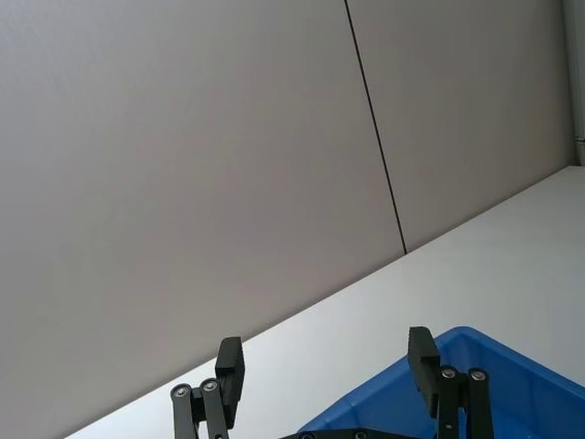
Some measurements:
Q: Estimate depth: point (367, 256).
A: ~61.4 centimetres
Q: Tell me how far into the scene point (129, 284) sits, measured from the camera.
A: ~47.3 centimetres
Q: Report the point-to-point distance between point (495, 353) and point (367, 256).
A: ~31.0 centimetres
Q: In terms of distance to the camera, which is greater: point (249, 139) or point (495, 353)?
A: Point (249, 139)
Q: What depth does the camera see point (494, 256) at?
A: ~55.9 centimetres
